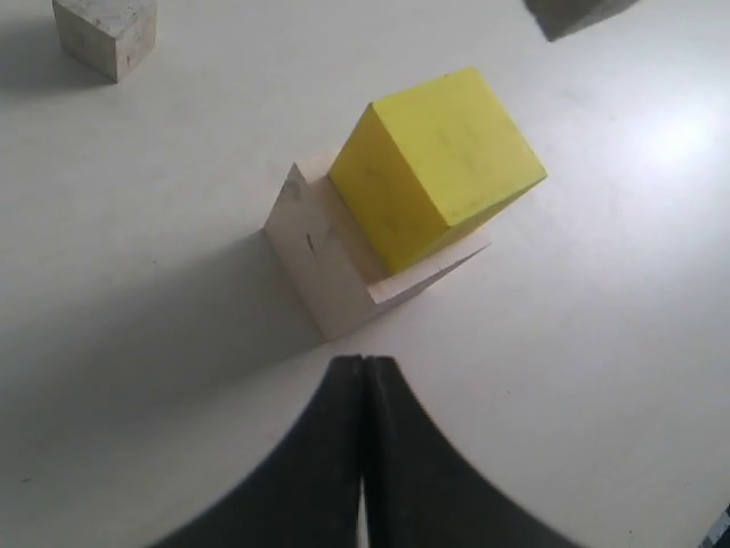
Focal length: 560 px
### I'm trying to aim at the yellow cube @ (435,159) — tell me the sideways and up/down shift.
right: 2.7 cm and up: 2.6 cm

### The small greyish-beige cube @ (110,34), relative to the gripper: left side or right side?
left

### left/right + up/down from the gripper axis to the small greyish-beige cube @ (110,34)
left: 14.0 cm and up: 7.2 cm

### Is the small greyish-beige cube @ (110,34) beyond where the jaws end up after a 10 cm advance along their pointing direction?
yes

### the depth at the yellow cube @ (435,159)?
approx. 22.5 cm

